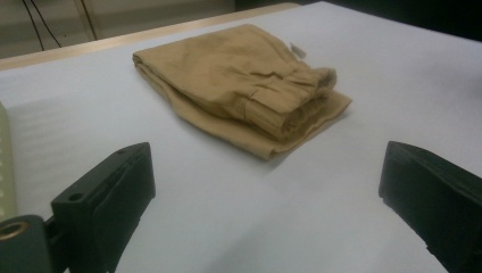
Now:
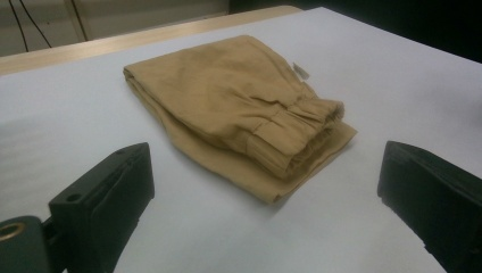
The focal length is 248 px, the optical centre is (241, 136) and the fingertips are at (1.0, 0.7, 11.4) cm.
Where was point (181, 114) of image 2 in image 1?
[184, 87]
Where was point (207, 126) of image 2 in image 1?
[208, 96]
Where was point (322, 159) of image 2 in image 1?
[318, 125]
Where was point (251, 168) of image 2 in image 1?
[250, 132]
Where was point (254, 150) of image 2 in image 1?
[251, 114]
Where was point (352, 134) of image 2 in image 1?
[348, 102]
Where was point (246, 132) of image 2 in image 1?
[243, 98]
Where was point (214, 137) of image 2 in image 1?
[214, 104]
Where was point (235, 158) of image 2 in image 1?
[235, 125]
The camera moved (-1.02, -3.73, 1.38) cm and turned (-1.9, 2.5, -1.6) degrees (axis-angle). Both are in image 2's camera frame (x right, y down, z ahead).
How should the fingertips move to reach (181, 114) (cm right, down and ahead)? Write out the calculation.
Match in image 1: (184, 87)
Lens distortion: small
Without the rotation = (184, 87) rotated by (1.9, -2.5, 1.6) degrees = (174, 76)
Disparity in y = 76 − 114 = -38 px
Pixels from centre = 76 − 136 = -60 px
Depth = (focal length × move down − pixels from centre × move ahead) / disparity = (248 × (-3.73) − (-60) × 1.38) / (-38) = (-925.04 − (-82.8)) / (-38) = -842.24 / (-38) = 22.2 cm
Right of the camera = (x − centre x) × depth / focal length = (181 − 241) × 22.2 / 248 = -5.4 cm
Down from the camera = (y − centre y) × depth / focal length = (114 − 136) × 22.2 / 248 = -2.0 cm
From the fingertips = (right, down, depth) − fingertips = (-5.4, -2.0, 22.2) − (1.0, 0.7, 11.4) = (-6.4, -2.7, 10.8) cm
Would closing now pinch that exact spot? no
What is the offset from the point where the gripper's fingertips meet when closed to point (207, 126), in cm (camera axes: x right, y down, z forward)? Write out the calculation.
Match in image 1: (208, 96)
Lens distortion: small
Without the rotation = (208, 96) rotated by (1.9, -2.5, 1.6) degrees = (198, 86)
Disparity in y = 86 − 126 = -40 px
Pixels from centre = 86 − 136 = -50 px
Depth = (focal length × move down − pixels from centre × move ahead) / disparity = (248 × (-3.73) − (-50) × 1.38) / (-40) = (-925.04 − (-69)) / (-40) = -856.04 / (-40) = 21.4 cm
Right of the camera = (x − centre x) × depth / focal length = (207 − 241) × 21.4 / 248 = -2.9 cm
Down from the camera = (y − centre y) × depth / focal length = (126 − 136) × 21.4 / 248 = -0.9 cm
From the fingertips = (right, down, depth) − fingertips = (-2.9, -0.9, 21.4) − (1.0, 0.7, 11.4) = (-3.9, -1.6, 10.0) cm
Would closing now pinch that exact spot? no
